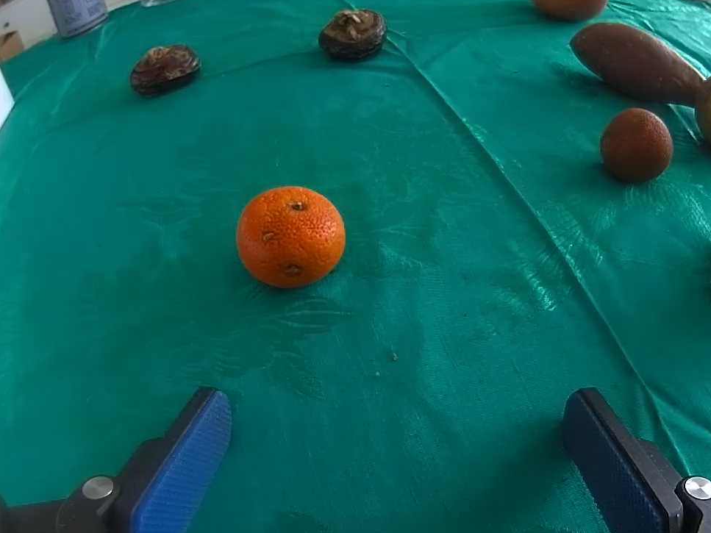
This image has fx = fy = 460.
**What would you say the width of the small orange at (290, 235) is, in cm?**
3.3 cm

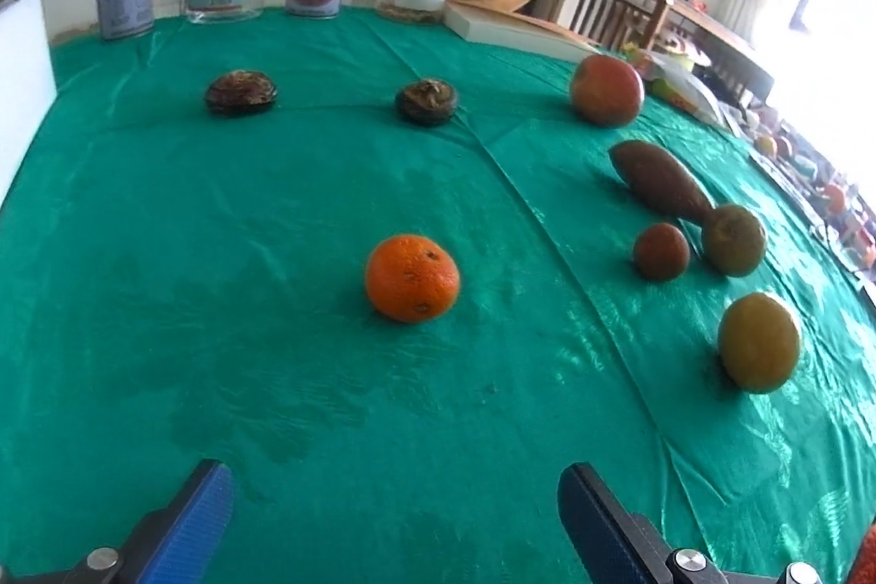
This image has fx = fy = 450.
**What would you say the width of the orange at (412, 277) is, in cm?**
3.3 cm

